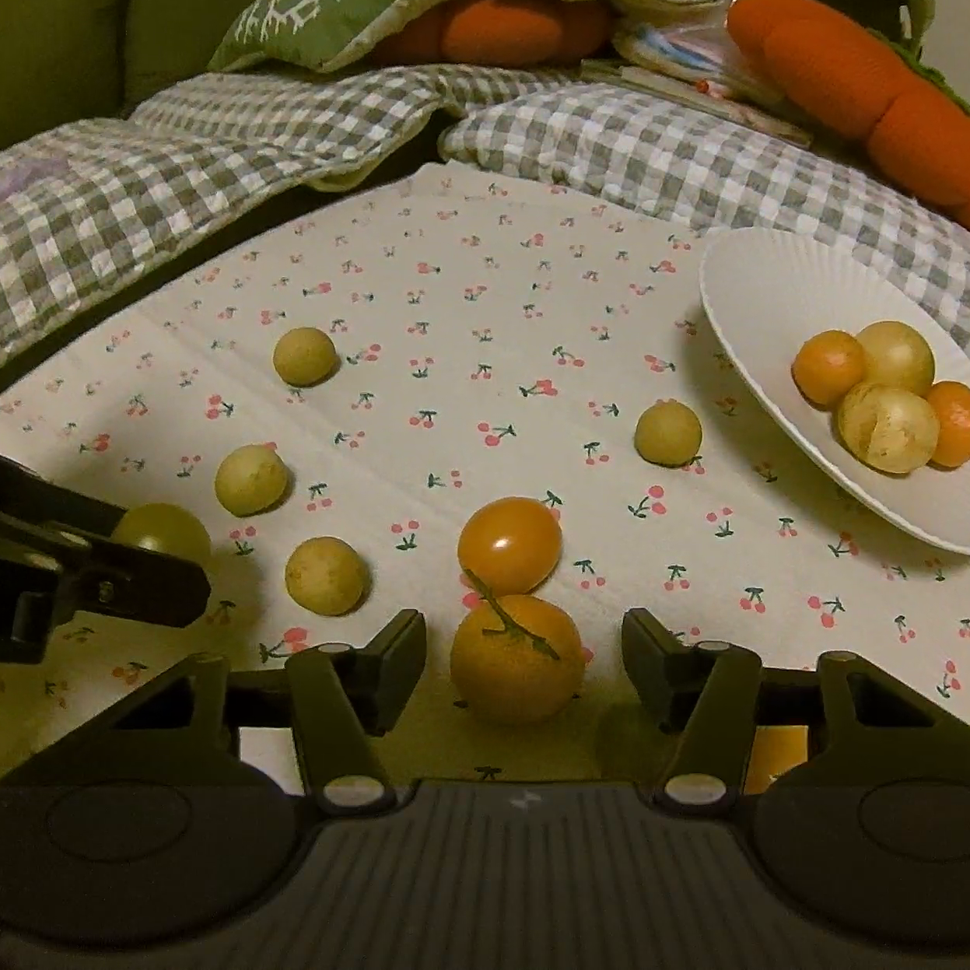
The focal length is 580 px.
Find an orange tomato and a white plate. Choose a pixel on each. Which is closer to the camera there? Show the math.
Orange tomato: pixel (509, 544), depth ≈ 18.1 cm
White plate: pixel (770, 325), depth ≈ 27.2 cm
Comparison: 18.1 < 27.2
Closer to the camera: orange tomato
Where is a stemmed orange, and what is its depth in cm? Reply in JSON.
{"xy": [517, 656], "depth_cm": 15.1}
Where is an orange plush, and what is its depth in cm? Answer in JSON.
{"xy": [879, 99], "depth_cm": 34.0}
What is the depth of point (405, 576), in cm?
19.7
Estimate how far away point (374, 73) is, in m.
0.429
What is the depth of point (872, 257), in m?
0.340
